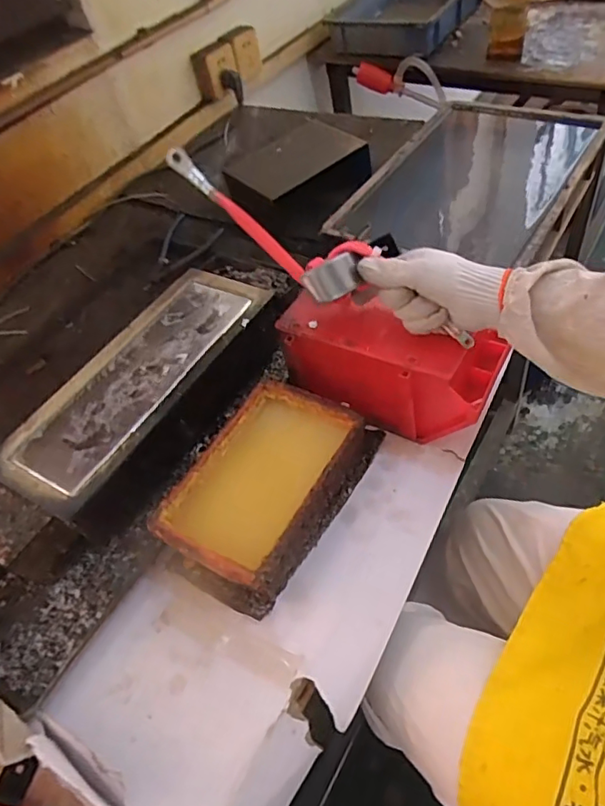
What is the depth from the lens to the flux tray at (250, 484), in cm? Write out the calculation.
Edges: (326, 399), (197, 586)
Actual size across the line of sight ≈ 23.1 cm
Apparent size = sqrt((326 - 197)^2 + (586 - 399)^2) = 227 px
Focal length ≈ 530 px
Depth = focal length * actual size / apparent size = 530 * 23.1 / 227 = 53.9 cm
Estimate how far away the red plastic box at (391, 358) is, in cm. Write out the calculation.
Edges: (275, 326), (496, 382)
Actual size across the line of sight ≈ 24.9 cm
Apparent size = sqrt((496 - 275)^2 + (382 - 326)^2) = 228 px
Depth = focal length * actual size / apparent size = 530 * 24.9 / 228 = 57.9 cm
